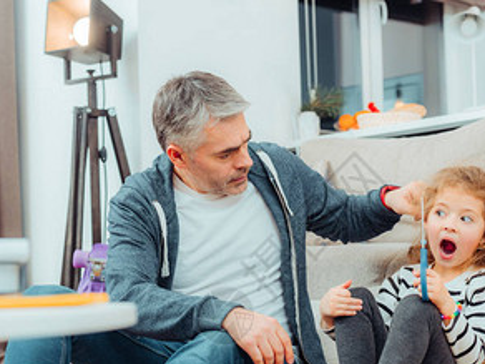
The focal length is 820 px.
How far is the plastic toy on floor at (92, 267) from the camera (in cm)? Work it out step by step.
Opposite edges: (94, 243), (94, 292)
Real size ≈ 15.8 cm
Size in the image = 292 − 243 = 49 px
Distance = focal length × real size ÷ size in the image = 820 × 15.8 ÷ 49 = 264.4 cm
